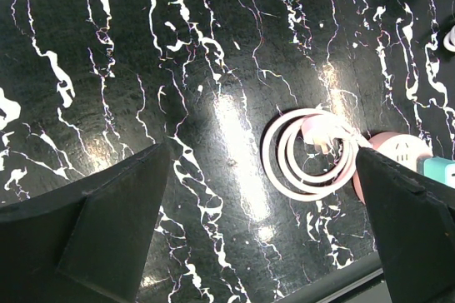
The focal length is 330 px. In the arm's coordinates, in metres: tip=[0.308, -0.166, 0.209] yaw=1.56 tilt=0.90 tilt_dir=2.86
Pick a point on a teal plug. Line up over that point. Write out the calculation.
Teal plug: pixel (447, 171)
Where the gripper would land: (204, 128)
Error right in the picture ≈ 0.247 m
Error up in the picture ≈ -0.043 m
Picture right, in the arm's axes = (cos(yaw), sin(yaw)) = (cos(1.56), sin(1.56)) = (0.011, 1.000)
Picture up, in the arm's axes = (-sin(yaw), cos(yaw)) = (-1.000, 0.011)
Move = error right × picture right + error up × picture up = 0.247 × (0.011, 1.000) + (-0.043) × (-1.000, 0.011) = (0.046, 0.247) m
Goal = tip + move = (0.308, -0.166) + (0.046, 0.247) = (0.354, 0.081) m
Distance to move = √(0.046² + 0.247²) = 0.251 m
Lined up to begin with (within 0.02 m)? 0.251 ≥ 0.02, so no
